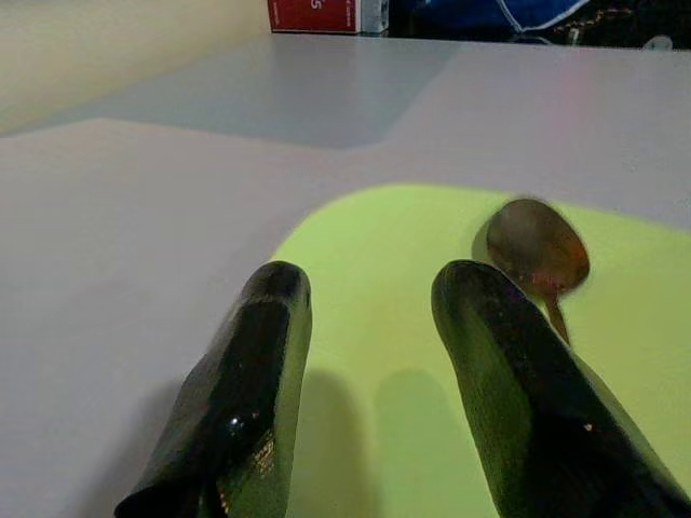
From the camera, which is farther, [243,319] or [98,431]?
[98,431]

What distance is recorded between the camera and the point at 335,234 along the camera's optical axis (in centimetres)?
19.7

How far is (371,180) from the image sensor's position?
26.7cm

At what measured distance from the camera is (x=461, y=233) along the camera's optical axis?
0.203 metres

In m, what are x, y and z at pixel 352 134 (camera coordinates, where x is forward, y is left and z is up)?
(0.330, -0.006, 0.091)

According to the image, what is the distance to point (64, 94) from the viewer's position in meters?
0.440

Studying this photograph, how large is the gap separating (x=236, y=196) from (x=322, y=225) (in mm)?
80

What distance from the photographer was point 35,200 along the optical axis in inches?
10.35

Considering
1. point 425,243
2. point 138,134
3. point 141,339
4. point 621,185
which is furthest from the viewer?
point 138,134

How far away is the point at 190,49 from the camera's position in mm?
580

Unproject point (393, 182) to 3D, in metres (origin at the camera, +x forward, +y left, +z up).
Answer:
(0.263, -0.029, 0.043)

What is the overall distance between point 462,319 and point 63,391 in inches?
5.46

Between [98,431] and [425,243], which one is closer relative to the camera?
[98,431]

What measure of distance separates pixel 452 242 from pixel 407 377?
0.077 metres

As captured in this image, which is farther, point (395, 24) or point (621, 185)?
point (395, 24)

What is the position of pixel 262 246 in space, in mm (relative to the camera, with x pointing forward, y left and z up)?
(214, 40, 4)

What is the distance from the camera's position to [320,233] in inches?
7.71

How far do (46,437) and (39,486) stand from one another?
1.6 centimetres

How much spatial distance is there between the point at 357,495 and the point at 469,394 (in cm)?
4.9

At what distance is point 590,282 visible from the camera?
176 millimetres

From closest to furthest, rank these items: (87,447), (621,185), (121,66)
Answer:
(87,447), (621,185), (121,66)

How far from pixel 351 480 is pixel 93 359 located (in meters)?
0.105

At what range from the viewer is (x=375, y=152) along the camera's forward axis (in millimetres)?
300
